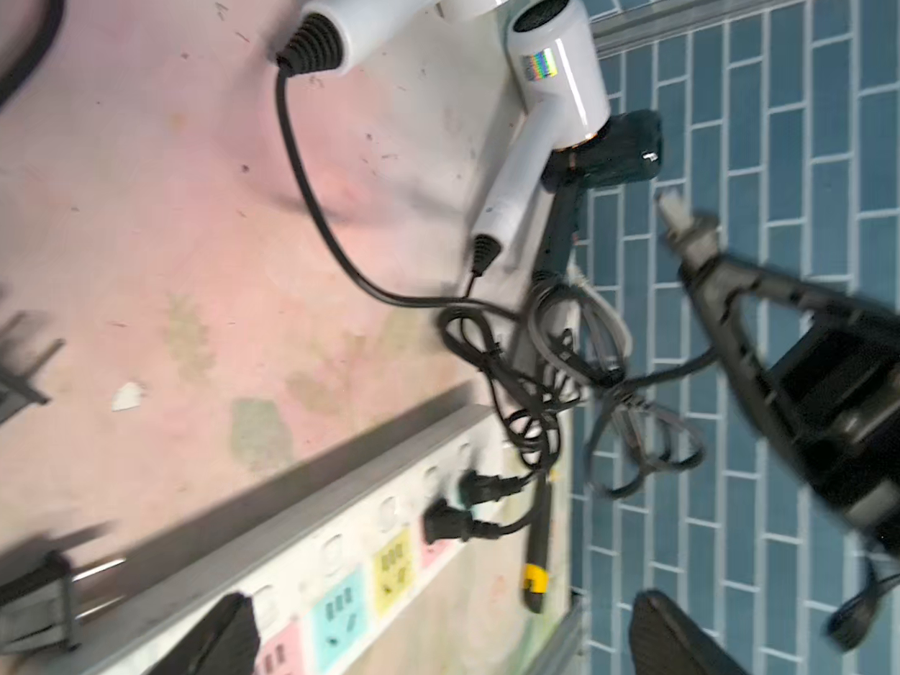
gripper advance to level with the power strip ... 97 mm
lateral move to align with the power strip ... Left 53 mm
